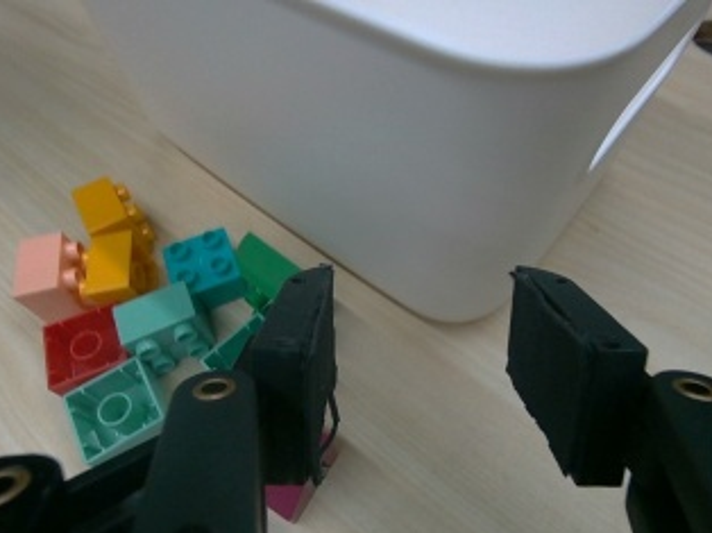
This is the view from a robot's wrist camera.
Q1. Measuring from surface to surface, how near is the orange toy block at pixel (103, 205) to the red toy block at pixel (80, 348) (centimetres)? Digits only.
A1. 4

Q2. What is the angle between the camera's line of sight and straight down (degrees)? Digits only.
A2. 33

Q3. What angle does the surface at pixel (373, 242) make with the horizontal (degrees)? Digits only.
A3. 89

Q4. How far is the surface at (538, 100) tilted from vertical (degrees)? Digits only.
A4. 4

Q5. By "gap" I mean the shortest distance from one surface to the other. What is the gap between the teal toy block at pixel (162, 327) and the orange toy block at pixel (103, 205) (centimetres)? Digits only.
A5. 4

